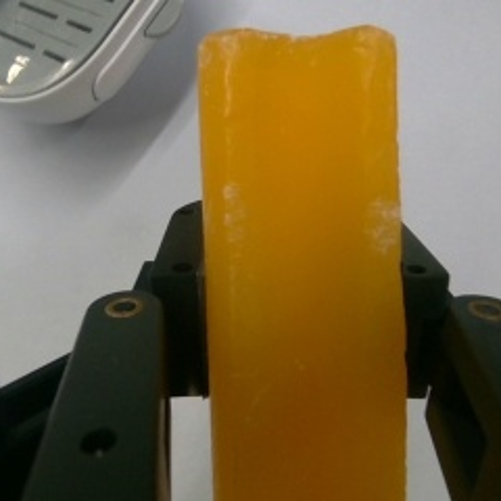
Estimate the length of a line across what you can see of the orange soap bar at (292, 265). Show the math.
True span ≈ 3.4 cm
Endpoints: (204, 268), (398, 262)
Span in pixels = √((398 − 204)² + (268 − 262)²) = 194 px
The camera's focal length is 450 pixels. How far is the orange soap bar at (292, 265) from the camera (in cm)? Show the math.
Distance = focal length × true span ÷ span in pixels = 450 × 3.4 ÷ 194 = 7.9 cm
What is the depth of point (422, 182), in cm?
22.2
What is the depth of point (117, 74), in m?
0.178
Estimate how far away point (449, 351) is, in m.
0.075
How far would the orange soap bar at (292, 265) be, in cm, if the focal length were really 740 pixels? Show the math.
Distance = focal length × true span ÷ span in pixels = 740 × 3.4 ÷ 194 = 13.0 cm
